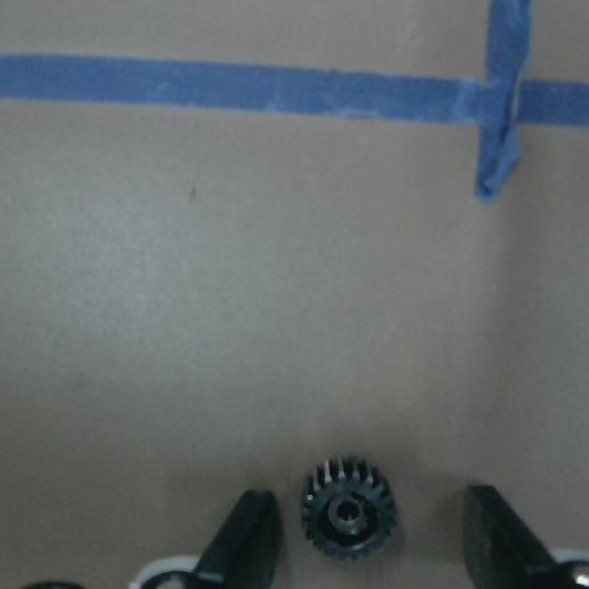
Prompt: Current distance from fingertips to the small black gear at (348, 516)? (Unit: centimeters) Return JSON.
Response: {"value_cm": 1.8}

